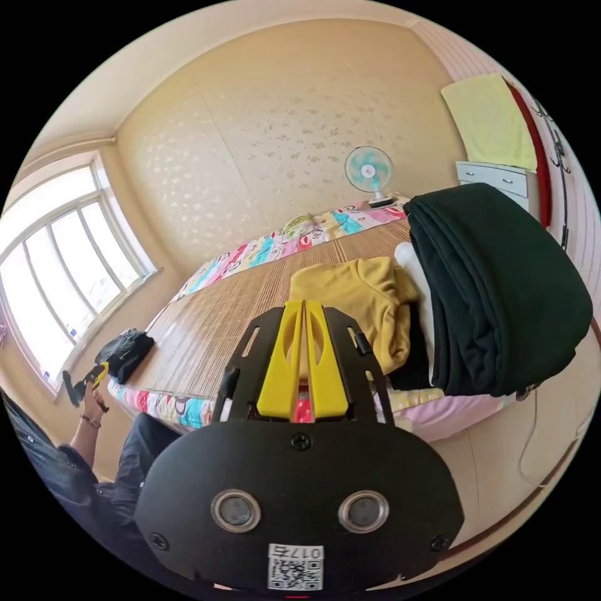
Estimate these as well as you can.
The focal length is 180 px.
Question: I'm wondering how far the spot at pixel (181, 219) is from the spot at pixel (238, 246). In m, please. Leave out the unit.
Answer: 0.775

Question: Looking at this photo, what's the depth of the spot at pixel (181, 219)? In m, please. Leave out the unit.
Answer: 1.586

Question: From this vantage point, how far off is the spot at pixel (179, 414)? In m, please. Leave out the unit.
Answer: 0.367

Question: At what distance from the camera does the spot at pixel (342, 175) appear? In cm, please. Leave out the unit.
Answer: 127.9

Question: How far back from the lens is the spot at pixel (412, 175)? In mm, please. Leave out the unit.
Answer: 1105

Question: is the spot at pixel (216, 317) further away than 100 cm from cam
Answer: no

